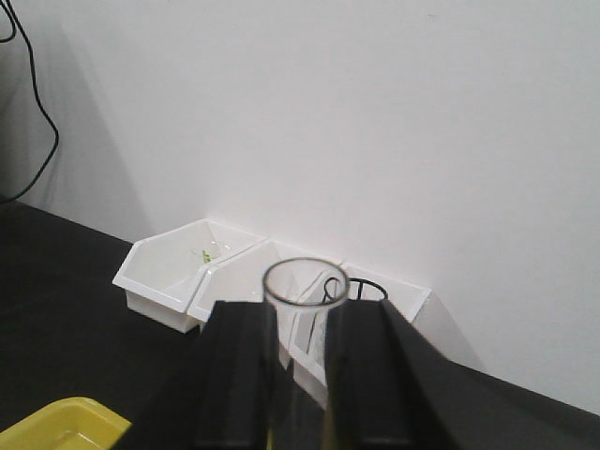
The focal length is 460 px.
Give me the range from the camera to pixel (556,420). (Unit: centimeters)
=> Approximately 67.4 cm
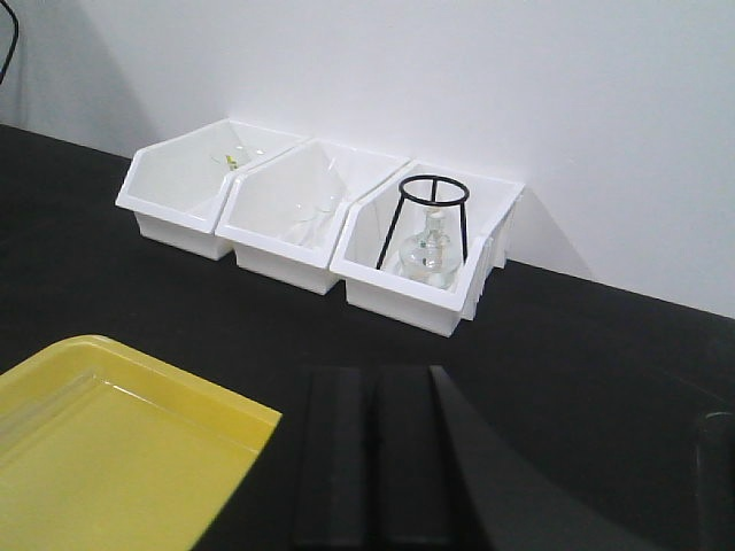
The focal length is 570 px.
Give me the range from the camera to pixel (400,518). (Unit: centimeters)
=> Approximately 7.5 cm
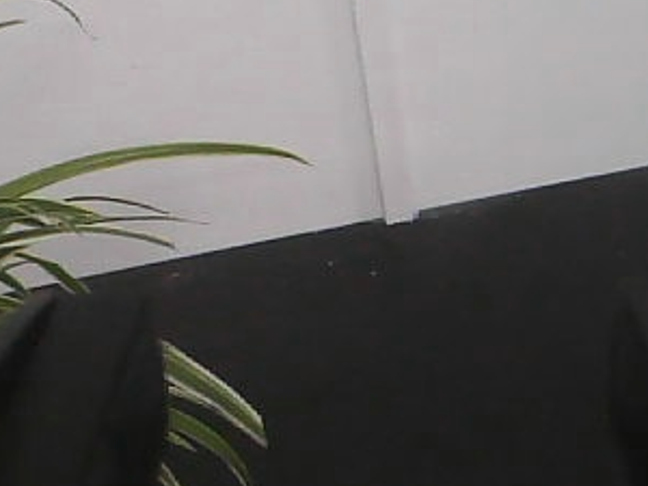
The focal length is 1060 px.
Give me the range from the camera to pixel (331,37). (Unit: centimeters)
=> Approximately 83.5 cm
